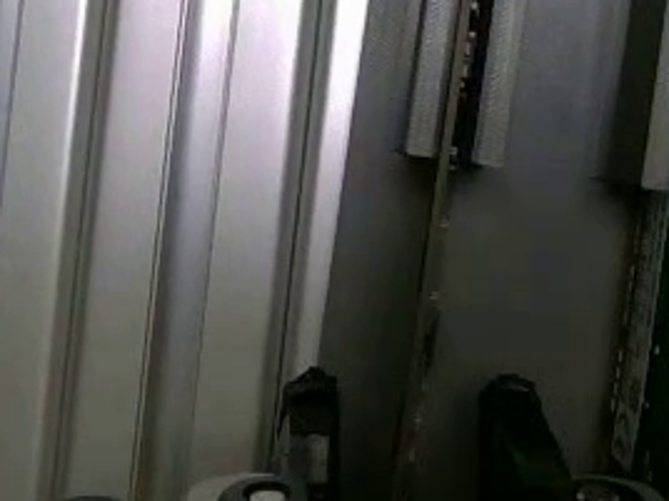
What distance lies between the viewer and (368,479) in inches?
7.09

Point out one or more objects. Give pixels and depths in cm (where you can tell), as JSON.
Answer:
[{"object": "grey holder", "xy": [530, 287], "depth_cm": 17.5}, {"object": "ram", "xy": [445, 213]}]

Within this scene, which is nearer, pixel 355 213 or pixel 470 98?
pixel 470 98

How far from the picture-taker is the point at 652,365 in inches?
6.30

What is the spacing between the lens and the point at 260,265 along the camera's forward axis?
0.600 feet

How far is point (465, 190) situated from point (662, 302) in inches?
1.51

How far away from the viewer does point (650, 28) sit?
6.08 inches

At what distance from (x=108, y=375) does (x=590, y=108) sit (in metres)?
0.100

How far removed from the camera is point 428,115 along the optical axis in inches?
5.91

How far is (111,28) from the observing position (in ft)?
0.587

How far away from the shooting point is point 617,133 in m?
0.167

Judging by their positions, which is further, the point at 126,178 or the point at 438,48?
the point at 126,178

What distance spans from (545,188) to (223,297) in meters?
0.061

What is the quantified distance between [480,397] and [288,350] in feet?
0.117

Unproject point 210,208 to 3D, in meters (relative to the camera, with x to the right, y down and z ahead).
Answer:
(-0.023, -0.008, 0.183)

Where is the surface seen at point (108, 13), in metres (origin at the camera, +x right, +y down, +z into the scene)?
(-0.042, -0.044, 0.179)

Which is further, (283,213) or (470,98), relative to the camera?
(283,213)

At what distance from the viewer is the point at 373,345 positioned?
17.8 cm
